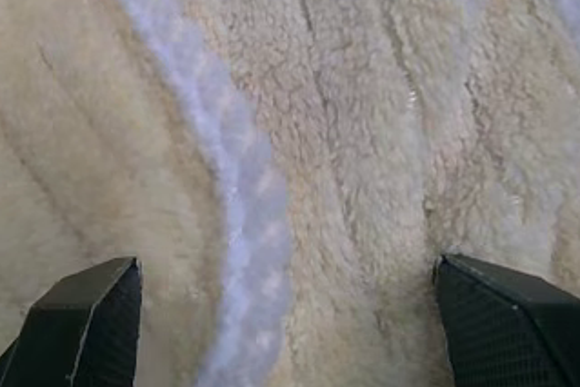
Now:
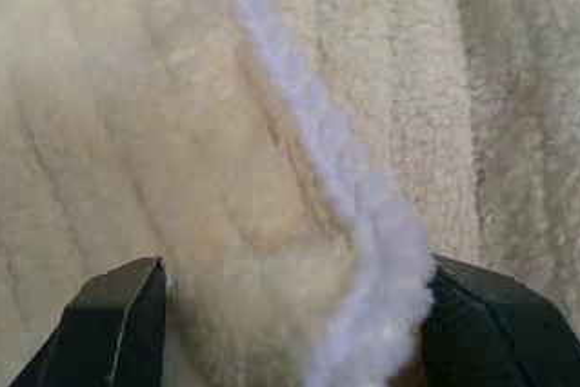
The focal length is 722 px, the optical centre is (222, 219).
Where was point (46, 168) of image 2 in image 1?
out of view
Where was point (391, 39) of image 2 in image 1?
out of view
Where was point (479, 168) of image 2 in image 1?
out of view
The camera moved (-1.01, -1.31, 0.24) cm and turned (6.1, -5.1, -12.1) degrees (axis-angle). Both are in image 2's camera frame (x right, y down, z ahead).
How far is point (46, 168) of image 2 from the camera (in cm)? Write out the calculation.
Match in image 1: out of view, so can't triangulate
Estimated depth ≈ 12.3 cm
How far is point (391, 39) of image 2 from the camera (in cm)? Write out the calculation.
Match in image 1: out of view, so can't triangulate
Estimated depth ≈ 11.3 cm
